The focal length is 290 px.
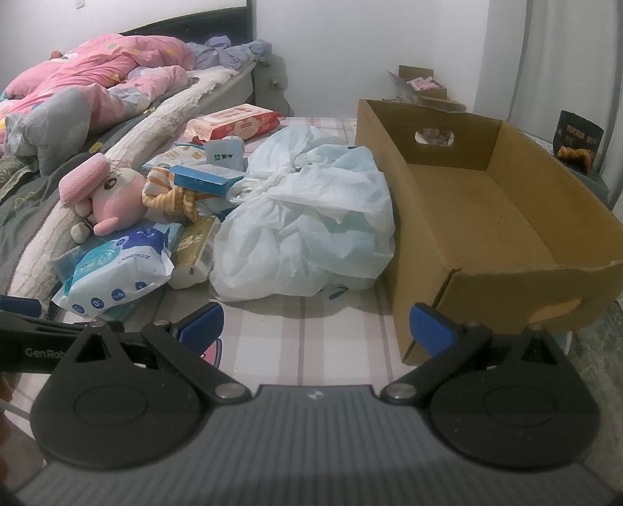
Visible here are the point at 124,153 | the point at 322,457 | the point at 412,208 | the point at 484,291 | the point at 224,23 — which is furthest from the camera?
the point at 224,23

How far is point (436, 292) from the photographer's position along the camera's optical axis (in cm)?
15.2

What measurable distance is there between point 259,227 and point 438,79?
6.410ft

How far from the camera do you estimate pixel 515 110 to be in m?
1.26

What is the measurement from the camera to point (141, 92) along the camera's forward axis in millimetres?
661

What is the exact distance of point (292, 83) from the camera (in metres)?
1.73

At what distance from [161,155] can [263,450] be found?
0.45 metres

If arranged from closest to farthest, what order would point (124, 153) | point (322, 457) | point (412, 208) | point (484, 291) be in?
point (322, 457) → point (484, 291) → point (412, 208) → point (124, 153)

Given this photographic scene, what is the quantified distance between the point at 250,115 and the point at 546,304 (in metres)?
0.55

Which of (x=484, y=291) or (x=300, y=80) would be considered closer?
(x=484, y=291)

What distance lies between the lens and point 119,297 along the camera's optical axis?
0.19 meters

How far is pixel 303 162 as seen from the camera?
0.24m

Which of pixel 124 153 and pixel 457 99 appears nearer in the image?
pixel 124 153

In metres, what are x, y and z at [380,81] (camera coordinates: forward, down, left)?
(1.722, -1.119, -0.426)

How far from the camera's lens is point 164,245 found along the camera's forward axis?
0.23 metres

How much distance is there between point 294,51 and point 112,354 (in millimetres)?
2004

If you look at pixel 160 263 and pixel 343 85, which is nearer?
pixel 160 263

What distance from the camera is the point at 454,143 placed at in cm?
41.4

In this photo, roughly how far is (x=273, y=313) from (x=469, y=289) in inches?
6.39

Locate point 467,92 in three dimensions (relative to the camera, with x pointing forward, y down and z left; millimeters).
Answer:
(1348, -883, -866)

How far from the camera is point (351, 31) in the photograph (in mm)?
1499

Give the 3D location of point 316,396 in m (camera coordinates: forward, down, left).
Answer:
(0.056, 0.033, 0.000)

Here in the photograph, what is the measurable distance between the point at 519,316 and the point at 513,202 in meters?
0.28
